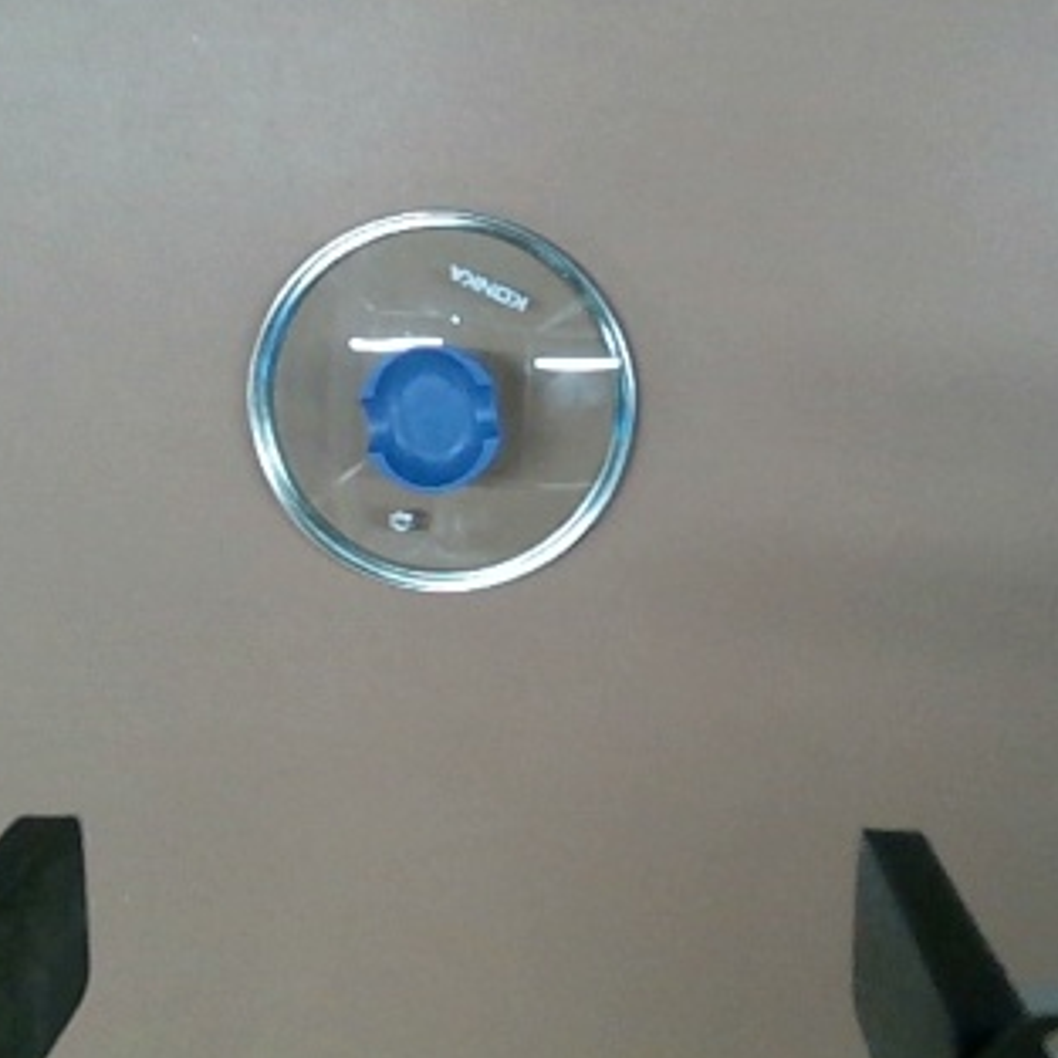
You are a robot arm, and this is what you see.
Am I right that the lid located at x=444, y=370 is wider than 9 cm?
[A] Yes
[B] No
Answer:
[A] Yes
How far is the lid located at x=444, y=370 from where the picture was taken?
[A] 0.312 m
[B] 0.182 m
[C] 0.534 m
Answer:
[C] 0.534 m
